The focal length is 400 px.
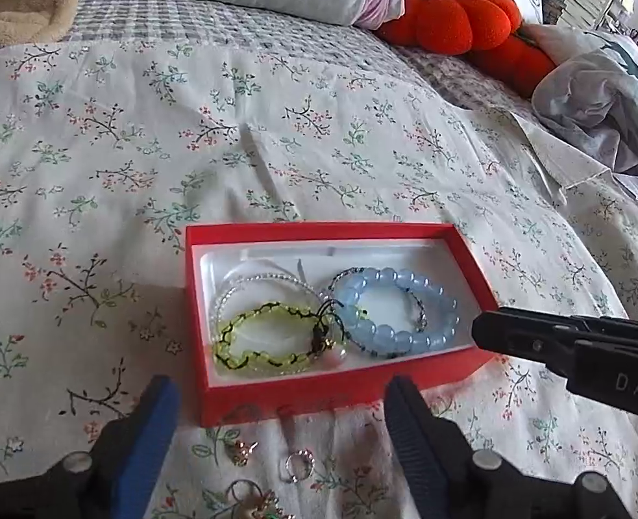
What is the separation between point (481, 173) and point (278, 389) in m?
0.44

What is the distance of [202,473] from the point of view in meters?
0.17

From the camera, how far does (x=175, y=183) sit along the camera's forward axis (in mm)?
301

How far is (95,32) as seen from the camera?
0.36m

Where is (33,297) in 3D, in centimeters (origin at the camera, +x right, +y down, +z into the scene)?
(-16.9, 2.0, 19.3)

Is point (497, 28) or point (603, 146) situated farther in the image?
point (497, 28)

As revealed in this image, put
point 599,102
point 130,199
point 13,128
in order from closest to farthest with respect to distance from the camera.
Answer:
point 130,199 < point 13,128 < point 599,102

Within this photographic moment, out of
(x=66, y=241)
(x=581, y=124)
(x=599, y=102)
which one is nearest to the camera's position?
(x=66, y=241)

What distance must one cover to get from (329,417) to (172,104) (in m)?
0.32

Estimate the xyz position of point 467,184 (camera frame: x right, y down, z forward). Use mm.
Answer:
(183, -93, 463)

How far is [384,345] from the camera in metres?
0.20

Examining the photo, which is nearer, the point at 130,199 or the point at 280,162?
the point at 130,199

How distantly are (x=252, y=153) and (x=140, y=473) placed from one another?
0.32 m

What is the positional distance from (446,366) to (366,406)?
52 millimetres

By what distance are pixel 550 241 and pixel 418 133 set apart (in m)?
0.21

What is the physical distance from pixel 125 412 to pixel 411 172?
14.55 inches

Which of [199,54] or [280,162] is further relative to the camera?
[199,54]

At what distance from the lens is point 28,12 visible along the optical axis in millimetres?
310

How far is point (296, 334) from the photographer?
199 millimetres

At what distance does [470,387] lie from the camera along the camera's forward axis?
0.813 feet

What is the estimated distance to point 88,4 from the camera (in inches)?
18.28

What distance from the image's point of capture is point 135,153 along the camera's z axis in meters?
0.32

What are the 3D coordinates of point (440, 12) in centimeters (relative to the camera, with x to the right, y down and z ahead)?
(26.3, -51.2, 69.1)
